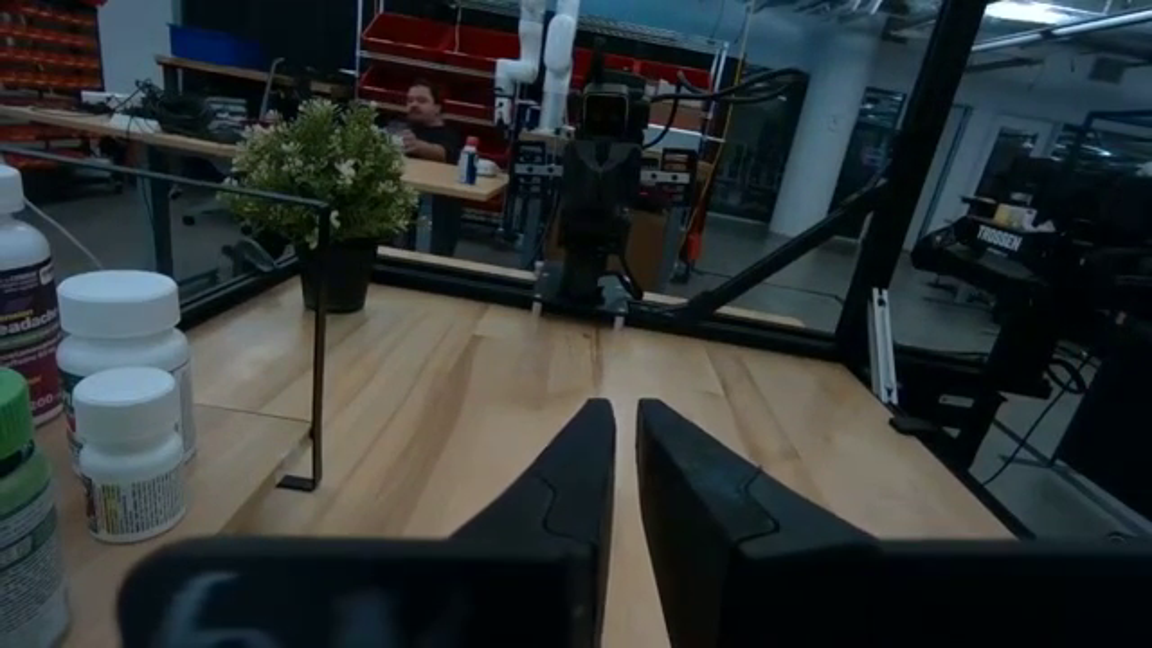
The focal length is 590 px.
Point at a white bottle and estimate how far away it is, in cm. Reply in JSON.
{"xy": [126, 398], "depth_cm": 22.8}
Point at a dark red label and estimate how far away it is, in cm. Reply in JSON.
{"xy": [29, 314], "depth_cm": 28.5}
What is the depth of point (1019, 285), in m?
0.75
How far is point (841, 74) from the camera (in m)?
5.10
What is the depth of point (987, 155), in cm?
494.1
